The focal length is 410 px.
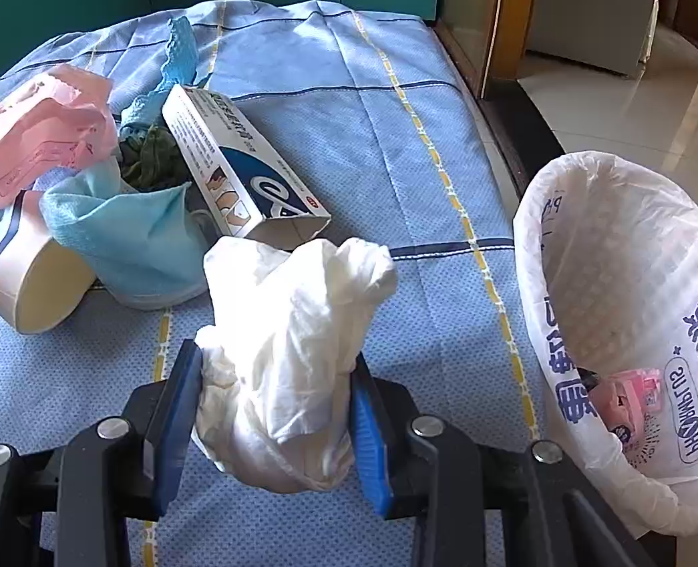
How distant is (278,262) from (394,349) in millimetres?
85

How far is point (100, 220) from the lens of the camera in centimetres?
13.0

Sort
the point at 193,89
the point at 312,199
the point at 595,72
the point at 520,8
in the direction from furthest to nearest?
the point at 595,72, the point at 520,8, the point at 193,89, the point at 312,199

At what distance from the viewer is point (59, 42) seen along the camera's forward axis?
0.364 meters

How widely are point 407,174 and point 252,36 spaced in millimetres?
252

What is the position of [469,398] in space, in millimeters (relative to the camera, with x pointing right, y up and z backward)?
(52, -49, -165)

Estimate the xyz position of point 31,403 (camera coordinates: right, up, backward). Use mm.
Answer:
(-141, -60, -141)

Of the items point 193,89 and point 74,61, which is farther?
point 74,61

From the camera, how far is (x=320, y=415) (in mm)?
97

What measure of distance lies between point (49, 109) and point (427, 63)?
31.1cm

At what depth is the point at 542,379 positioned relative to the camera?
0.564ft

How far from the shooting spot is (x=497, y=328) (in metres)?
0.184

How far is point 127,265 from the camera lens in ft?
0.486

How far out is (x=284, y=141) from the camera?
25.2 cm

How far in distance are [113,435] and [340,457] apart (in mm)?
60

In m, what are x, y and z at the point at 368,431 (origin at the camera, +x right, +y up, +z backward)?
(0.005, -0.032, -0.087)

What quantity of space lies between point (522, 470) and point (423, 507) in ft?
0.074

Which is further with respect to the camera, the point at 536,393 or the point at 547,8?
the point at 547,8

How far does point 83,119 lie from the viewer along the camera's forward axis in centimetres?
13.6

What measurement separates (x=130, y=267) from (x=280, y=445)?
10.1 cm

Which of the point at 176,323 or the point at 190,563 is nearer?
the point at 190,563

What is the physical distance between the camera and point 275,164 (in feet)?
0.685

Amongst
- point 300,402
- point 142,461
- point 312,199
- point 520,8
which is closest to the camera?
point 142,461
